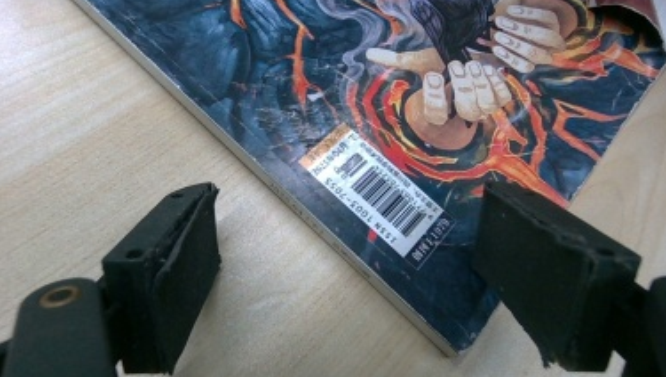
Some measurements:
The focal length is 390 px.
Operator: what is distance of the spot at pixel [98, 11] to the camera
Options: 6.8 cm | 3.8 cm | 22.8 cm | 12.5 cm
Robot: 12.5 cm
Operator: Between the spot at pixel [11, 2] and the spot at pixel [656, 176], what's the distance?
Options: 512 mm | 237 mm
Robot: 237 mm
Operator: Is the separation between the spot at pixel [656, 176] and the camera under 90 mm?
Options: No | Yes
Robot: No
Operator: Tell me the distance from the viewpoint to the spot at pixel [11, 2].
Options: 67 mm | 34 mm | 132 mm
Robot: 132 mm
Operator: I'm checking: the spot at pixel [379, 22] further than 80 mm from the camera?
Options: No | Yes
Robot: Yes
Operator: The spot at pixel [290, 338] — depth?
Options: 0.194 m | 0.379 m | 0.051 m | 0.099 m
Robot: 0.099 m
